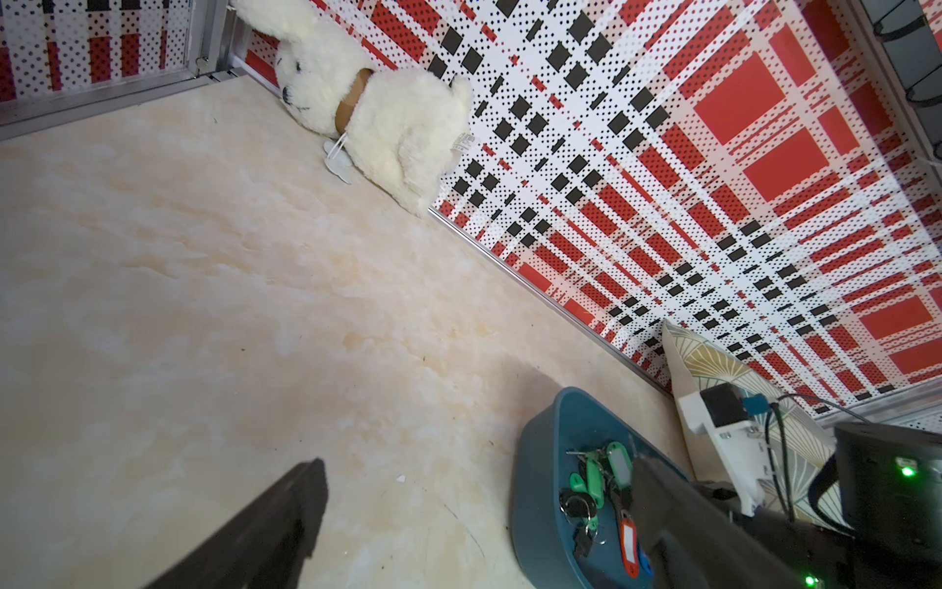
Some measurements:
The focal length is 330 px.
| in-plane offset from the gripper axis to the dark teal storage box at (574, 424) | 11 cm right, 20 cm down. |
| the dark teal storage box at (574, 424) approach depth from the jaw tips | 21 cm. |
